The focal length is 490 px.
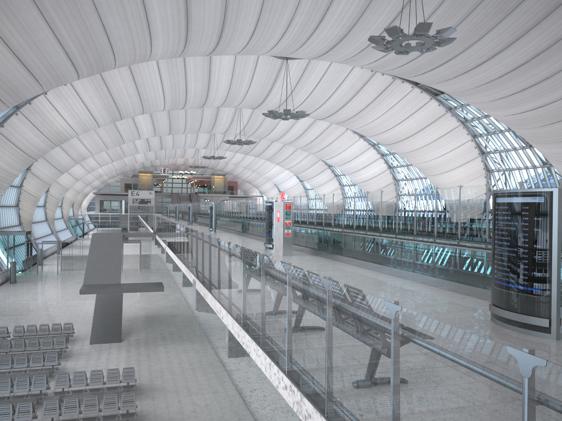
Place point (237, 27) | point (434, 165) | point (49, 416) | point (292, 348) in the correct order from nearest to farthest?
point (292, 348) < point (49, 416) < point (237, 27) < point (434, 165)

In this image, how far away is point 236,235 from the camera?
90.4 ft

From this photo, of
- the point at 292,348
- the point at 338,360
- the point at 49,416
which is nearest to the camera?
the point at 338,360

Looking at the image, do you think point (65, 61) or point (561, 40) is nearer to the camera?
point (65, 61)

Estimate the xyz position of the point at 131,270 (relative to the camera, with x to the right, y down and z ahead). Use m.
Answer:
(-15.38, 6.18, 50.05)

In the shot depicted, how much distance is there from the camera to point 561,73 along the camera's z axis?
31.3 metres

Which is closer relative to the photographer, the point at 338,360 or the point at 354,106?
the point at 338,360

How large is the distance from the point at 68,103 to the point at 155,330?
22.4 metres

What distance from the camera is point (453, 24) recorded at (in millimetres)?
28443

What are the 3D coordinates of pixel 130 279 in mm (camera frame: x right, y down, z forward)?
(-13514, 6228, 43659)

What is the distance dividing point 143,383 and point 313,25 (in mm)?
21017

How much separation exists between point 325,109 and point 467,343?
48.3 meters

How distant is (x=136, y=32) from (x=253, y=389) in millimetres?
18565

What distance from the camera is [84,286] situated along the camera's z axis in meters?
22.2

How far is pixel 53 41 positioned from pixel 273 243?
594 inches

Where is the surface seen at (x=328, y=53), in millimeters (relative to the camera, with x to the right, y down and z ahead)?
(3160, -10465, 32393)

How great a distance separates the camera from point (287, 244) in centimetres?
1633

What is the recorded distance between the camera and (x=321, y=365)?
3.78 m

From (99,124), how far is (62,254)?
13038 millimetres

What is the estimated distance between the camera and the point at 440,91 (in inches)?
1758

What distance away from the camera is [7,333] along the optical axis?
23.1m

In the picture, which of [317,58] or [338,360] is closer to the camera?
[338,360]

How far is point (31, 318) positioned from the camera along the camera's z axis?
2834 centimetres
